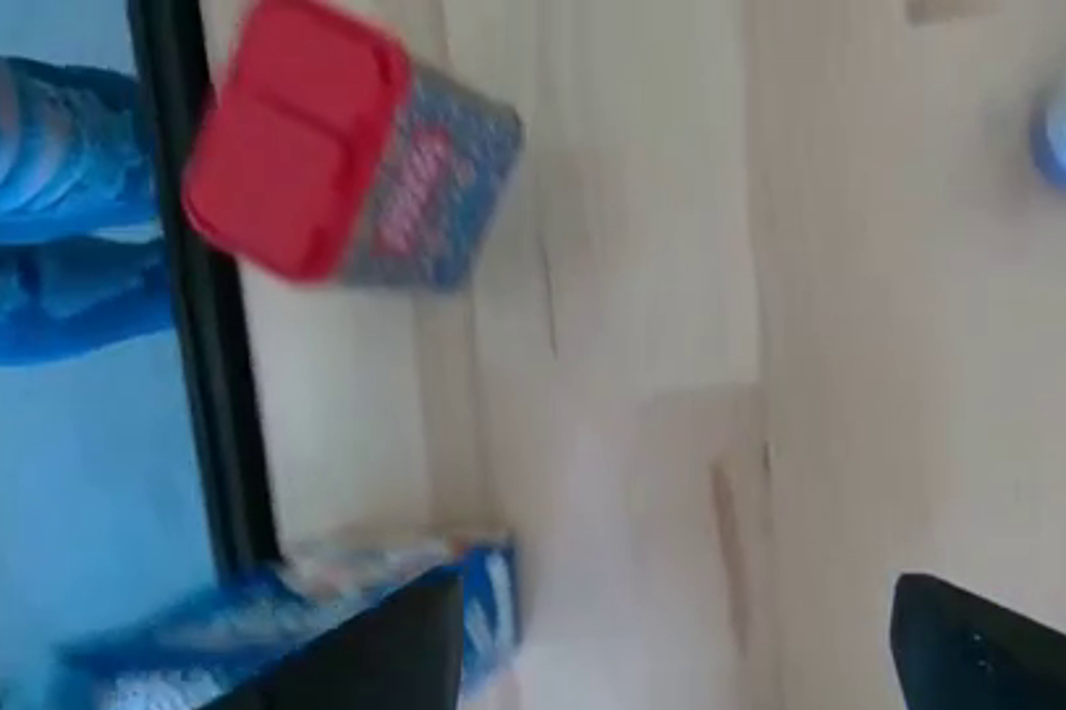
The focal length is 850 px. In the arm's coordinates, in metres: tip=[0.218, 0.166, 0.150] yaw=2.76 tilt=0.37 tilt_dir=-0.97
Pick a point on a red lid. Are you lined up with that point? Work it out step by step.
Red lid: pixel (281, 168)
Spot straight below the gripper: (805, 447)
Offset right in the image ~ -0.120 m
Offset up in the image ~ 0.075 m
Image right, in the arm's axes = (cos(yaw), sin(yaw)) = (cos(2.76), sin(2.76)) = (-0.928, 0.372)
Image up, in the arm's axes = (-sin(yaw), cos(yaw)) = (-0.372, -0.928)
Move = offset right * image right + offset up * image up = -0.120 * (-0.928, 0.372) + 0.075 * (-0.372, -0.928) = (0.083, -0.114) m
Goal = tip + move = (0.218, 0.166) + (0.083, -0.114) = (0.301, 0.052) m
Length of the move = sqrt(0.083**2 + (-0.114)**2) = 0.141 m
Lined up (within 0.02 m)? 0.141 >= 0.02, so no
